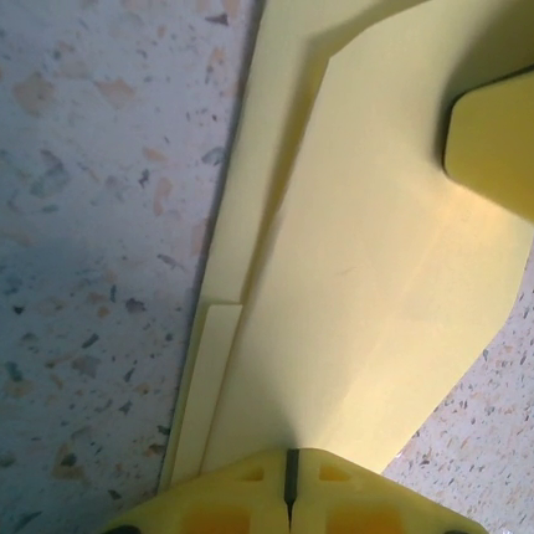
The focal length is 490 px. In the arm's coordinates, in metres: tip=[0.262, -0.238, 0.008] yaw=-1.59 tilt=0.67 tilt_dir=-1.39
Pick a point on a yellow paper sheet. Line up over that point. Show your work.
Yellow paper sheet: pixel (390, 267)
Spot straight below the gripper: (284, 469)
Gap right in the picture ≈ 0.023 m
Gap up in the picture ≈ 0.037 m
Picture right, in the arm's axes = (cos(yaw), sin(yaw)) = (cos(-1.59), sin(-1.59)) = (-0.019, -1.000)
Picture up, in the arm's axes = (-sin(yaw), cos(yaw)) = (1.000, -0.019)
Move = gap right × picture right + gap up × picture up = 0.023 × (-0.019, -1.000) + 0.037 × (1.000, -0.019) = (0.037, -0.024) m
Target = tip + move = (0.262, -0.238) + (0.037, -0.024) = (0.299, -0.262) m
Length of the move = √(0.037² + (-0.024)²) = 0.044 m
Lined up to begin with (within 0.02 m)? 0.044 ≥ 0.02, so no
